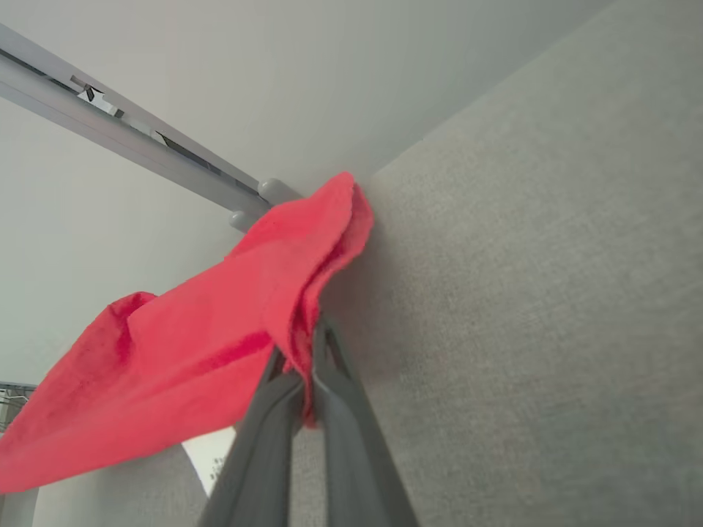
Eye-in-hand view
Along the camera's viewing axis, the surface at (x=203, y=141) is 47.3 cm out.
The distance from the camera to the surface at (x=476, y=194) is 21.3 cm.
Going straight from the surface at (x=638, y=352) to the surface at (x=182, y=197) covers 55.6 cm.
Depth comparison of the surface at (x=389, y=233) and the surface at (x=233, y=86): the farther is the surface at (x=233, y=86).
The distance of the surface at (x=476, y=194) from the surface at (x=233, y=86) is about 34.0 cm.
Of the surface at (x=638, y=352) and the surface at (x=563, y=170), the one nearer the lens is the surface at (x=638, y=352).
The surface at (x=182, y=197) lies at roughly 54.0 cm from the camera.
